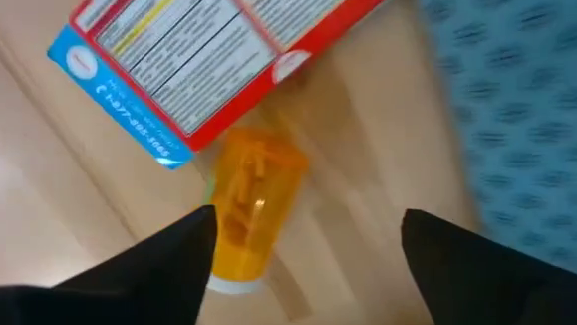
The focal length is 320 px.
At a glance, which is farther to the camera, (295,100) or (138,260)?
(295,100)

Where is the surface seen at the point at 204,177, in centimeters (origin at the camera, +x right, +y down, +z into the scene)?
(-4.6, 0.8, 17.5)

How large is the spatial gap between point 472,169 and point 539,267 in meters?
0.10

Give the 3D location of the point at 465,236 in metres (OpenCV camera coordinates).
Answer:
(0.045, 0.019, 0.082)

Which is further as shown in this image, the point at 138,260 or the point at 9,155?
the point at 9,155

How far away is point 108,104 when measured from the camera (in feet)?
0.45

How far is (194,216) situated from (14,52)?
0.14 meters

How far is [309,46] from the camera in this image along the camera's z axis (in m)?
0.13

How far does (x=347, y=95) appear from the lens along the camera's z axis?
0.16m

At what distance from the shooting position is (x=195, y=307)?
0.09 metres

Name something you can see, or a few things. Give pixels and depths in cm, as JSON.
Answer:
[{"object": "small box", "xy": [216, 50], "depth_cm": 13.1}, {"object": "orange pill bottle", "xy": [247, 220], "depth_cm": 14.6}]

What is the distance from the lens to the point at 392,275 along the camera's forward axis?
0.20 m

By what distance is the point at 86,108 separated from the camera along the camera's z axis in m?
0.16

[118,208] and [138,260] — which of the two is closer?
[138,260]

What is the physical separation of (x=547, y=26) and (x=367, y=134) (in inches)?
3.20

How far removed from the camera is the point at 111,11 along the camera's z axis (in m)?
0.12

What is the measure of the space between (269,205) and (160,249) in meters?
0.08

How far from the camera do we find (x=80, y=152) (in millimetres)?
169
